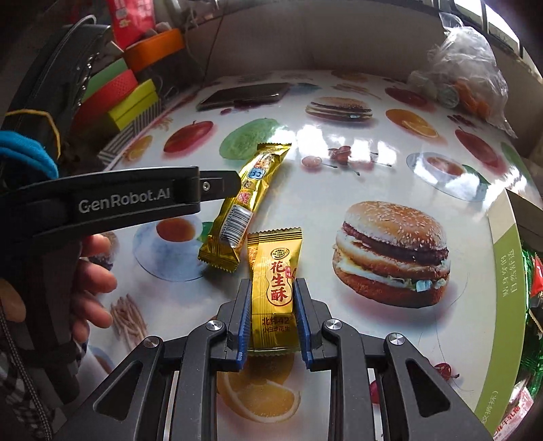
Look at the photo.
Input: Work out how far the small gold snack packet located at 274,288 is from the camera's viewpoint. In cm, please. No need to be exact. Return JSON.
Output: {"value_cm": 11}
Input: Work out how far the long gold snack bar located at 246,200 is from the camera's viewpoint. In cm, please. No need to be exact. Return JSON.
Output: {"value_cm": 15}
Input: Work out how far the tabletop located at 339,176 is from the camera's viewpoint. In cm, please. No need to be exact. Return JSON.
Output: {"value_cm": 17}
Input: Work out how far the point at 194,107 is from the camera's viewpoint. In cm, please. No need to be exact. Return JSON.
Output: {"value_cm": 35}
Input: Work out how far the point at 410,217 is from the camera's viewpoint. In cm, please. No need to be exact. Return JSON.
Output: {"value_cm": 14}
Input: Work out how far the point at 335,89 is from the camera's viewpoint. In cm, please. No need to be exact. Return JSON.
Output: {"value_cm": 29}
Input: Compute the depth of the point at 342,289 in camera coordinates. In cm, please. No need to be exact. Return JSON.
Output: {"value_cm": 12}
